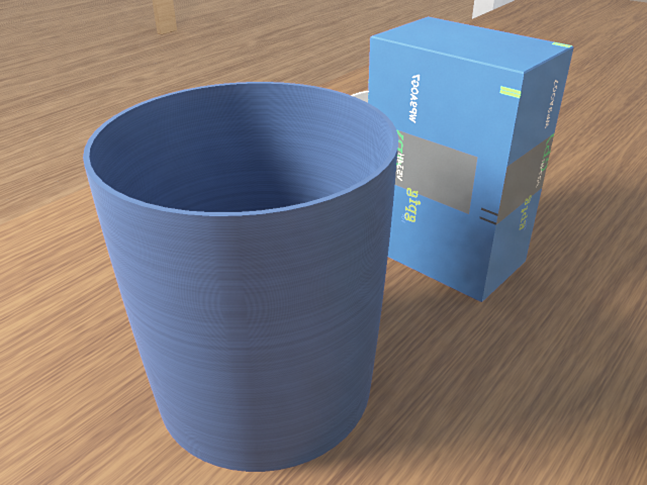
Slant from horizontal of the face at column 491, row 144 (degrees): 90
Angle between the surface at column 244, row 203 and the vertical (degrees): 2
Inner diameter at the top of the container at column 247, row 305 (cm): 12.2
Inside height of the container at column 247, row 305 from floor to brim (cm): 14.2
